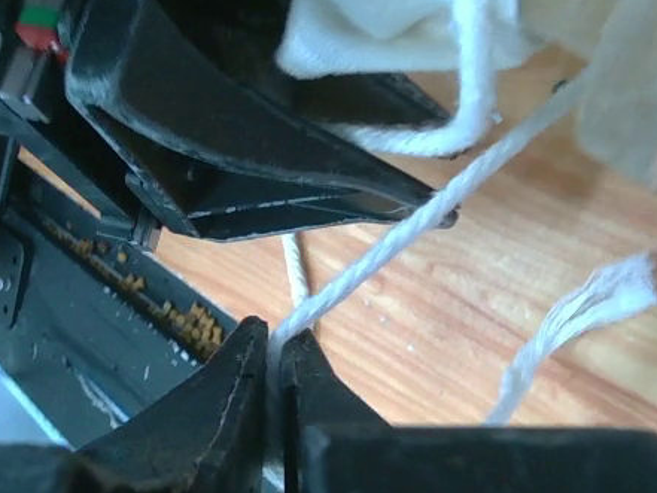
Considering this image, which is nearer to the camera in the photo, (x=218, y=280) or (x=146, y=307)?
(x=218, y=280)

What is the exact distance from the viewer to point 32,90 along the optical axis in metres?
0.113

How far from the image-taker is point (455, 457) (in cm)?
3.4

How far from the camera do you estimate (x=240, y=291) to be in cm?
32.4

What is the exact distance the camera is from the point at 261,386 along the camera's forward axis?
0.397 ft

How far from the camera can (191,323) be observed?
0.372 metres

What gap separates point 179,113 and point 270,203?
0.060 meters

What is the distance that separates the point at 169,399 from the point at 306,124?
81 mm

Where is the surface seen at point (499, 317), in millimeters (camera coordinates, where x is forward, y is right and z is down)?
(244, 64, 27)

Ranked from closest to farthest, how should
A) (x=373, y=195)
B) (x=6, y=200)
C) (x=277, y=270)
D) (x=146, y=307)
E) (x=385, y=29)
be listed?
(x=385, y=29)
(x=373, y=195)
(x=277, y=270)
(x=146, y=307)
(x=6, y=200)

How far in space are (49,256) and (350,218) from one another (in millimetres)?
305

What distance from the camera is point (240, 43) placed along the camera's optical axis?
0.536 ft

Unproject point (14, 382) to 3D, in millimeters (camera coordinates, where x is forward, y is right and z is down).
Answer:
(461, -234, 101)

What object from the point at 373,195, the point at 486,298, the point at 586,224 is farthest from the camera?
the point at 486,298

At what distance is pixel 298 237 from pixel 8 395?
31.0 centimetres

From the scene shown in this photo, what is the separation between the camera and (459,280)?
0.830 feet

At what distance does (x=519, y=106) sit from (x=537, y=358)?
9.1cm

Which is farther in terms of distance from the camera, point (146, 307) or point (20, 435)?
point (20, 435)

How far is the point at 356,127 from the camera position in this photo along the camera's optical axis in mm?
180

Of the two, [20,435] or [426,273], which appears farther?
[20,435]

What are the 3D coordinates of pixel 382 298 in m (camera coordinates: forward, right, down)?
(0.275, 0.023, 0.022)

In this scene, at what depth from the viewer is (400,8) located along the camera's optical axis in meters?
0.135
